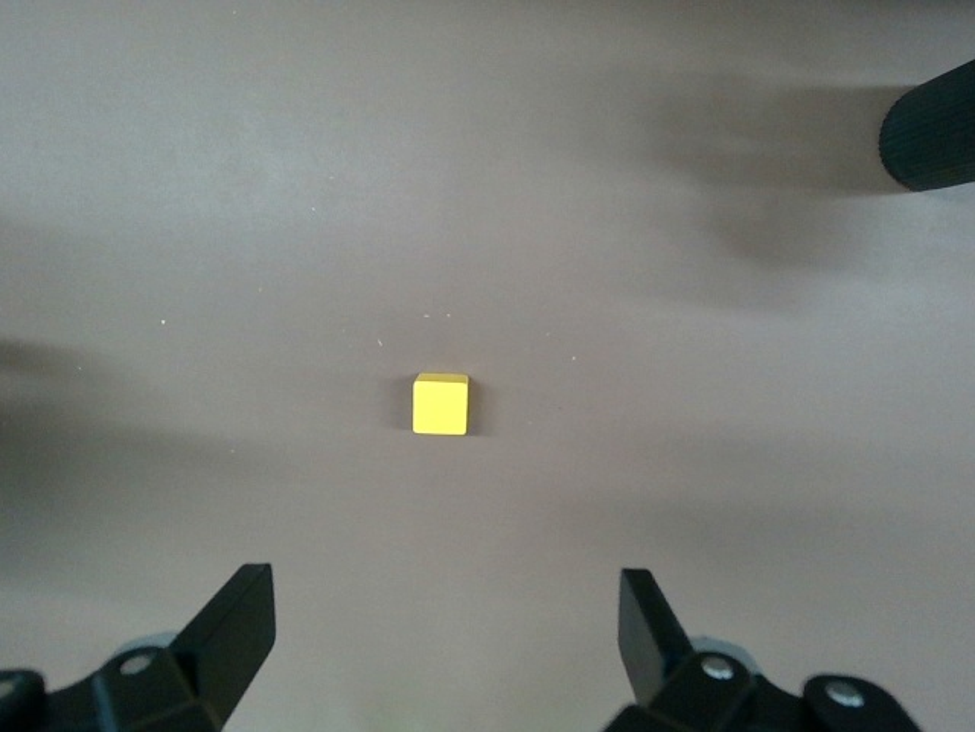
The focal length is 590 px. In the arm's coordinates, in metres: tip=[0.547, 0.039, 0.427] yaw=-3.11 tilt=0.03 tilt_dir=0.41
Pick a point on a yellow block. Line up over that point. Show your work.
Yellow block: pixel (437, 395)
Where the gripper would land: (489, 372)
Offset right in the picture ~ -0.046 m
Offset up in the picture ~ -0.014 m
Picture right, in the arm's axes = (cos(yaw), sin(yaw)) = (cos(-3.11), sin(-3.11)) = (-1.000, -0.032)
Picture up, in the arm's axes = (-sin(yaw), cos(yaw)) = (0.032, -1.000)
Move = offset right * picture right + offset up * picture up = -0.046 * (-1.000, -0.032) + (-0.014) * (0.032, -1.000) = (0.046, 0.015) m
New position = tip + move = (0.547, 0.039) + (0.046, 0.015) = (0.593, 0.054) m
Distance to move = sqrt(0.046**2 + 0.015**2) = 0.048 m
Lined up already (within 0.02 m)? 0.048 >= 0.02, so no
